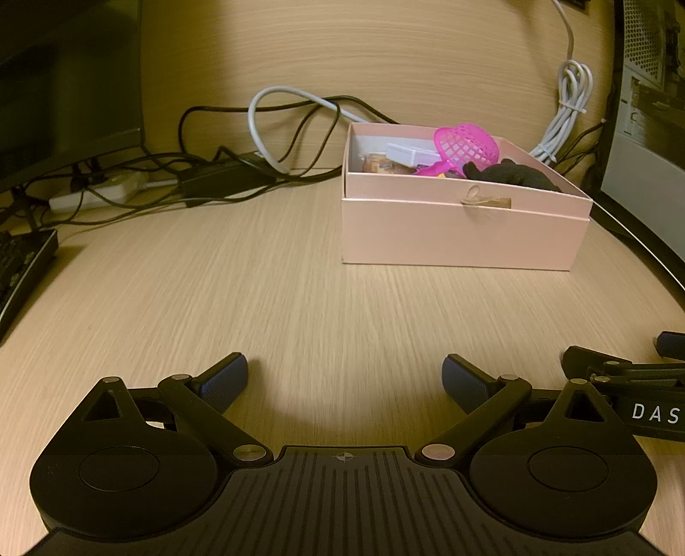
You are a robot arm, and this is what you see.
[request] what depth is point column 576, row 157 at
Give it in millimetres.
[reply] 349
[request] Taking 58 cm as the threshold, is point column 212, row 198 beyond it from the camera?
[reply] No.
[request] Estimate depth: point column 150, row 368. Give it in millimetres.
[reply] 155
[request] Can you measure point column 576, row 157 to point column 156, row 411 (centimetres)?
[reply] 53.0
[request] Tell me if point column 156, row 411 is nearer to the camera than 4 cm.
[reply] No.
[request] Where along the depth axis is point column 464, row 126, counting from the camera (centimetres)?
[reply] 27.8
